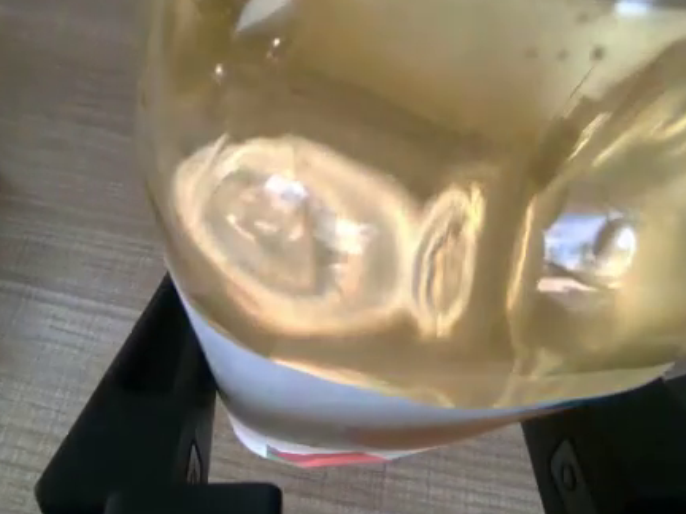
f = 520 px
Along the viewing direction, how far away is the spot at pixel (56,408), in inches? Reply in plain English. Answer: The z-distance from the camera to the spot at pixel (56,408) is 6.2 in.
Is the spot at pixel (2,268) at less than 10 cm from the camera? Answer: No
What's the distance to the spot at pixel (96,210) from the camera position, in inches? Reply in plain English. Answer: In this image, the depth of the spot at pixel (96,210) is roughly 7.5 in.
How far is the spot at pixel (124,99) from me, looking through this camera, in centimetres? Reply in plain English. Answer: The spot at pixel (124,99) has a depth from the camera of 21.7 cm.
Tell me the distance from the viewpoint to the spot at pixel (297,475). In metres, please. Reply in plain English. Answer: Measured from the camera, the spot at pixel (297,475) is 0.160 m away.
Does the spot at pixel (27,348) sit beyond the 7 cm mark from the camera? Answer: Yes
